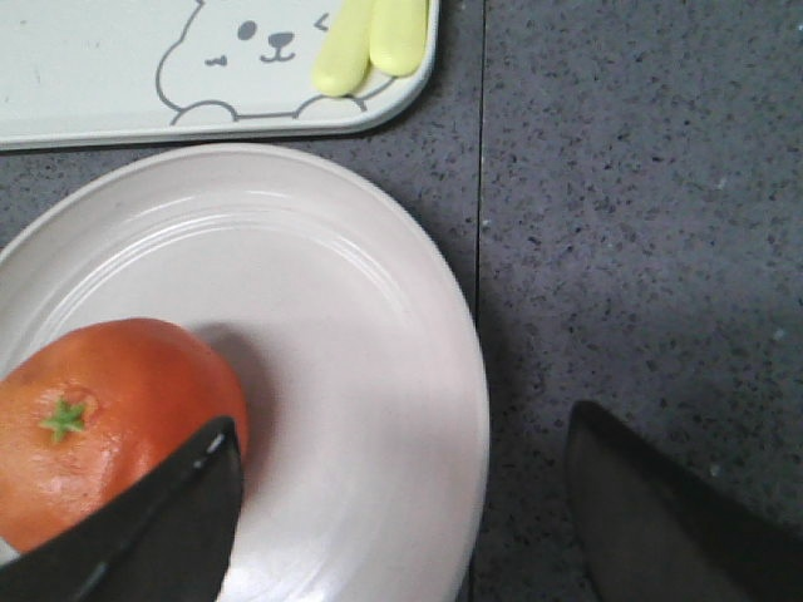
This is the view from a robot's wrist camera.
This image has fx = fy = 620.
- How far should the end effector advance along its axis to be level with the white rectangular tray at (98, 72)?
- 20.2 centimeters in the pointing direction.
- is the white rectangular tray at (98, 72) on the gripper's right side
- No.
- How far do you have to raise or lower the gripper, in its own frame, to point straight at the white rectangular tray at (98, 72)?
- Move the gripper 6.3 centimeters up.
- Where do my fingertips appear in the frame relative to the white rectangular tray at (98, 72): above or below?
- In the frame, the fingertips are below the white rectangular tray at (98, 72).
